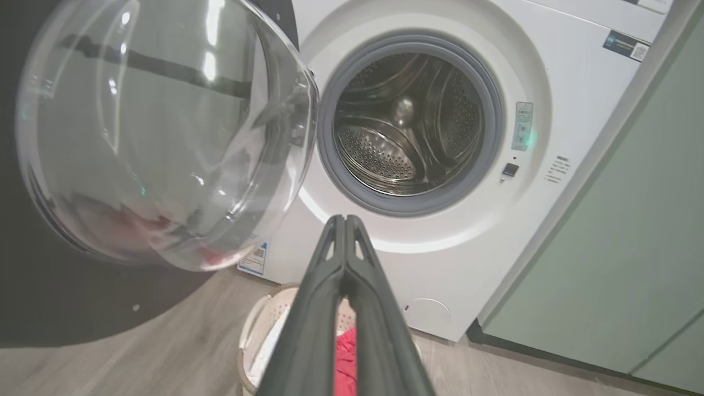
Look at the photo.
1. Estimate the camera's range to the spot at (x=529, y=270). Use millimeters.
It's 585 millimeters away.
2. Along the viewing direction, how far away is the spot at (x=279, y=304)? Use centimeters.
Its depth is about 58.6 centimeters.
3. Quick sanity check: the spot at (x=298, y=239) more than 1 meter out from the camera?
No.
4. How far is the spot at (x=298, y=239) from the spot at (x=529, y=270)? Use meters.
Looks like 0.502 meters.
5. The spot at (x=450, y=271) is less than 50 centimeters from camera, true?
No.
